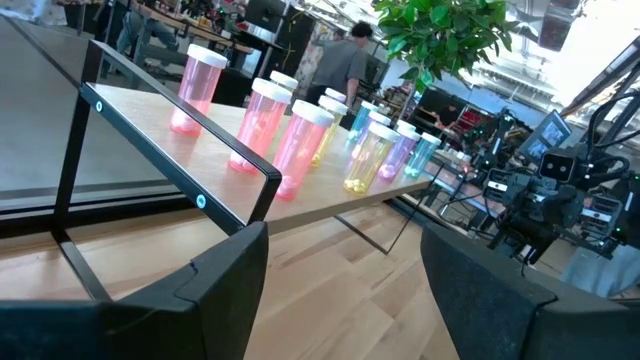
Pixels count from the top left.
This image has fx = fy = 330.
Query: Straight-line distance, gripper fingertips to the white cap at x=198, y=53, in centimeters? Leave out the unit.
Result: 18.5
